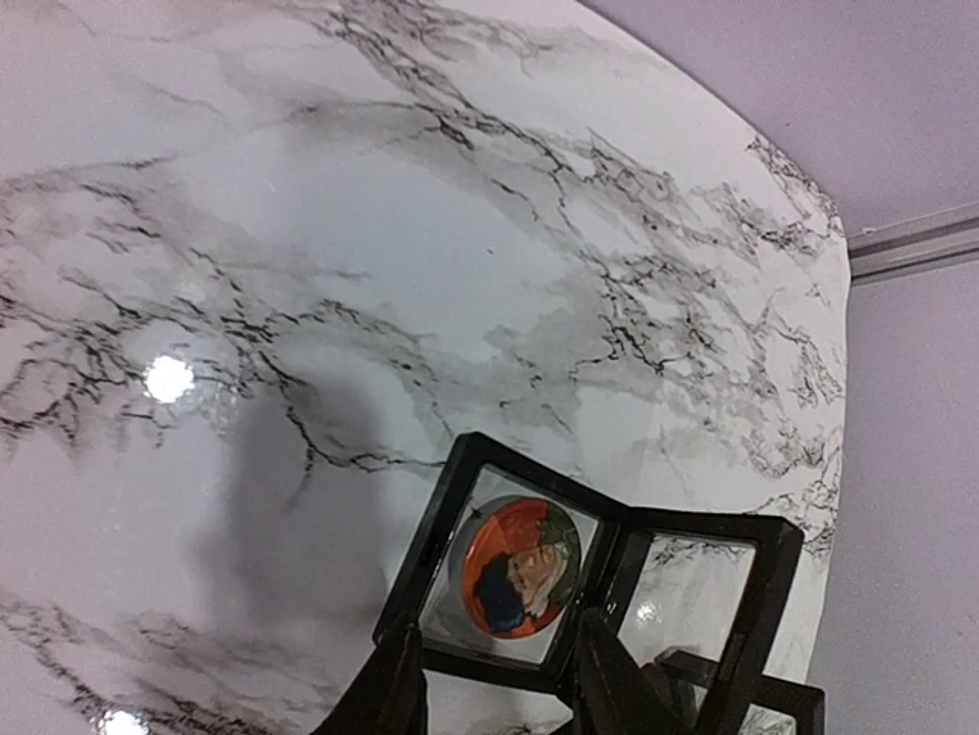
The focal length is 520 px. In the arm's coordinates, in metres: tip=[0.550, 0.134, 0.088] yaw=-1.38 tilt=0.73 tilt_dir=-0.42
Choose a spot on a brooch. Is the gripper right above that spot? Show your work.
Brooch: at (517, 570)
Going straight down, the gripper lands at: (418, 579)
Offset right in the image: about 0.027 m
Offset up in the image: about 0.001 m
Image right, in the arm's axes = (cos(yaw), sin(yaw)) = (cos(-1.38), sin(-1.38)) = (0.190, -0.982)
Image up, in the arm's axes = (-sin(yaw), cos(yaw)) = (0.982, 0.190)
Move = offset right * image right + offset up * image up = 0.027 * (0.190, -0.982) + 0.001 * (0.982, 0.190) = (0.006, -0.026) m
New position = tip + move = (0.550, 0.134) + (0.006, -0.026) = (0.556, 0.108) m
Length of the move = sqrt(0.006^2 + (-0.026)^2) = 0.027 m
Lined up (within 0.02 m)? 0.027 >= 0.02, so no
